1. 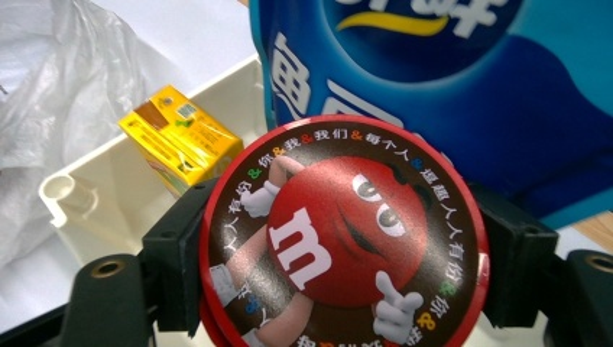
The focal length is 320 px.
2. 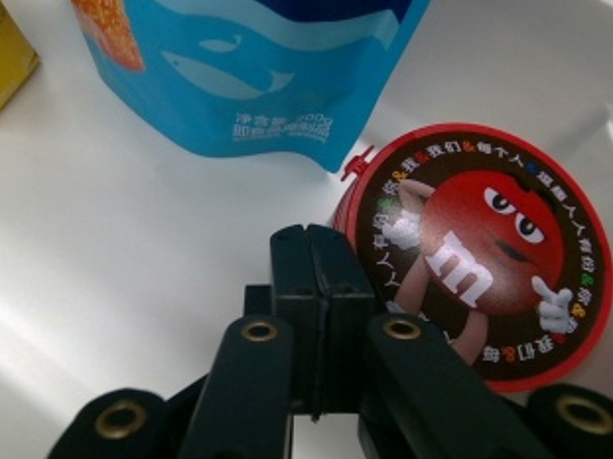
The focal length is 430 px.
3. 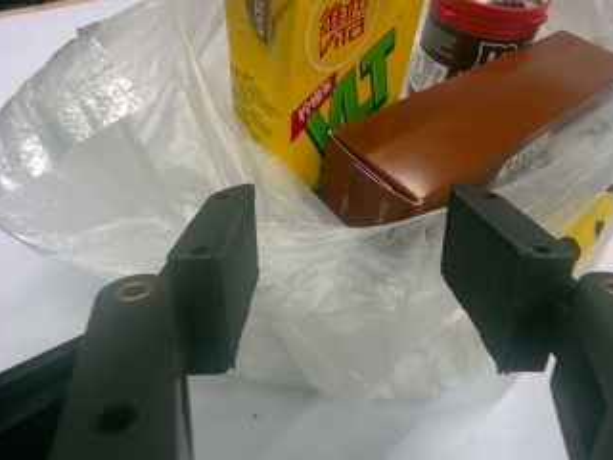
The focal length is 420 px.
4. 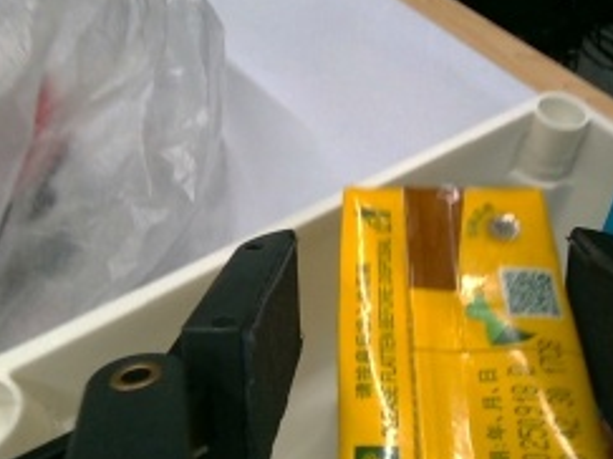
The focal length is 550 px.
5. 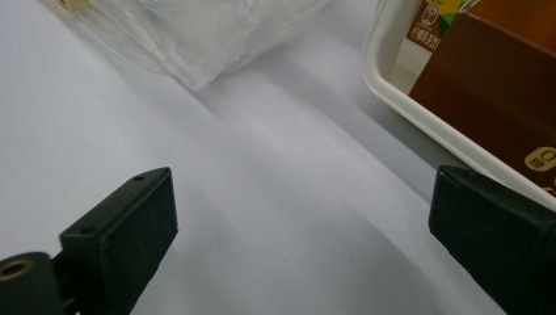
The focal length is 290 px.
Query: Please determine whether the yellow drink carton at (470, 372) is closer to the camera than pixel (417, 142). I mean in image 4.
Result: yes
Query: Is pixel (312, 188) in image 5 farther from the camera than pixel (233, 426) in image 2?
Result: yes
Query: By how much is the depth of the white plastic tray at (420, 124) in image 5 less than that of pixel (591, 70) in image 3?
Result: 9.4 centimeters
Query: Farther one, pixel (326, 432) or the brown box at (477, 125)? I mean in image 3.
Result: the brown box at (477, 125)
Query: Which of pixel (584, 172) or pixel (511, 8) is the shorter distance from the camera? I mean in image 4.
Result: pixel (584, 172)
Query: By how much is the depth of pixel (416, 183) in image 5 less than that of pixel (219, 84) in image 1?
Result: 11.7 centimeters
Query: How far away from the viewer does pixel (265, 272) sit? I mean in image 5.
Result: 10.1 centimeters
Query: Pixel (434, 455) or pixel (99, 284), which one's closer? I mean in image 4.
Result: pixel (434, 455)
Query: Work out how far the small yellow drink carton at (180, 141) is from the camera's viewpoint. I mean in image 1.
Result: 17.9 centimeters
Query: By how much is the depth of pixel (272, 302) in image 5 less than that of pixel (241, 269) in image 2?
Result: 7.2 centimeters
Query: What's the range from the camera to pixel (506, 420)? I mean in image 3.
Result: 14.9 centimeters
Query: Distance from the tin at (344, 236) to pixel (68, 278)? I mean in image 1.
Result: 26.2 centimeters
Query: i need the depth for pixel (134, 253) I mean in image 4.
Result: 17.0 centimeters
